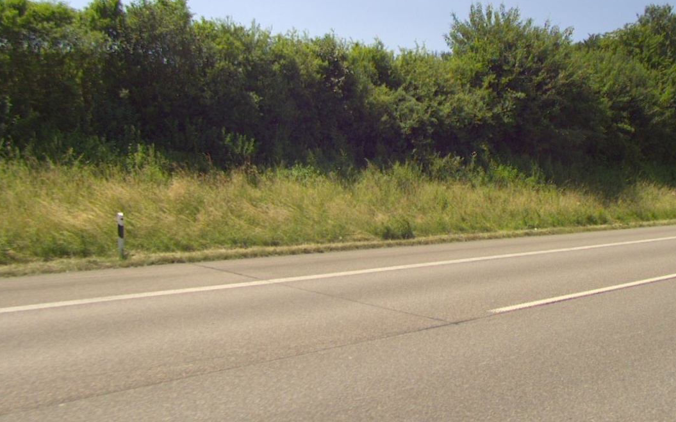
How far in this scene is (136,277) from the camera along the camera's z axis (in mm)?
10664

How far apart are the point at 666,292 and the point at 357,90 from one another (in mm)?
17784

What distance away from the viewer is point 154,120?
21.1 metres

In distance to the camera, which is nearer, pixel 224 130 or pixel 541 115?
pixel 224 130

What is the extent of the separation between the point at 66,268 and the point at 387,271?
5764 millimetres

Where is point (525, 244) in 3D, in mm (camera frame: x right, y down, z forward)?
(4998, 858, 16807)

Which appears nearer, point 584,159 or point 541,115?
point 541,115

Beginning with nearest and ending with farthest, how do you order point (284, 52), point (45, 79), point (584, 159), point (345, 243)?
point (345, 243) < point (45, 79) < point (284, 52) < point (584, 159)

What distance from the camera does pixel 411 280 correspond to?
10.3 meters

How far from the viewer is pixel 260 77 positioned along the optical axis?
80.7 ft

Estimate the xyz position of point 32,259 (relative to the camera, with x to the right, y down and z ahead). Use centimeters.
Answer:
(-627, 96, 1336)

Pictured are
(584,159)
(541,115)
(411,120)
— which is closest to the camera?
(411,120)

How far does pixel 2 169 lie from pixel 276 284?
9.45 m

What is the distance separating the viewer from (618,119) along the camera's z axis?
4033 centimetres

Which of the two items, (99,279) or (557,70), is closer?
(99,279)

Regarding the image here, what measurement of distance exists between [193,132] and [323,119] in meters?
6.13

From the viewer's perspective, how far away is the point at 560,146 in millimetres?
33461

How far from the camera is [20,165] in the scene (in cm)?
1626

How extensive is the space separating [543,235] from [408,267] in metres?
9.59

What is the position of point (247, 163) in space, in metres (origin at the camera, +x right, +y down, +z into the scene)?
(-2.95, -1.49, 20.83)

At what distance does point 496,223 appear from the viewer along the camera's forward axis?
910 inches

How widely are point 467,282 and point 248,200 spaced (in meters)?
9.86

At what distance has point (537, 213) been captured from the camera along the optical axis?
25.4m
